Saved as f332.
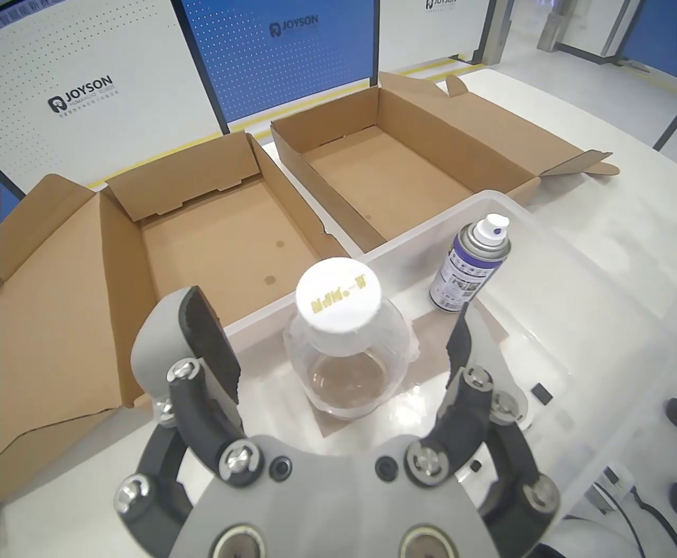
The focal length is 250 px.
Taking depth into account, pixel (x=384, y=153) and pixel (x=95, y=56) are 211.1 cm apart.
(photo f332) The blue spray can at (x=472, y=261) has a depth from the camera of 20.2 cm.
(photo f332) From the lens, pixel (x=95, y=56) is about 132.8 cm away.
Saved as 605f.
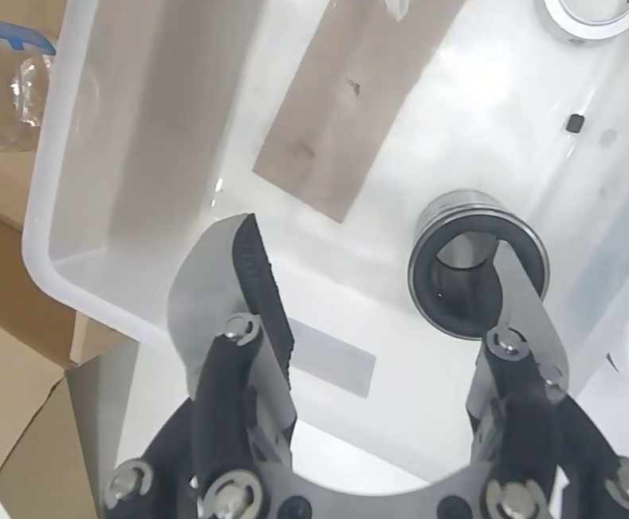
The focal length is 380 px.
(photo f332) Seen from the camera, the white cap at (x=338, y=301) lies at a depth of 8.1 cm.
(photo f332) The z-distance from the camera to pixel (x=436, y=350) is 25.6 cm.
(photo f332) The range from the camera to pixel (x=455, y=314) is 27.5 cm.
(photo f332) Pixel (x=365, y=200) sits 37.3 cm from the camera.
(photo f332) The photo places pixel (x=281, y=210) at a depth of 37.1 cm.
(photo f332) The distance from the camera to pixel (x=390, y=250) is 20.8 cm.
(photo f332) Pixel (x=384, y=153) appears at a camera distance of 43.2 cm.
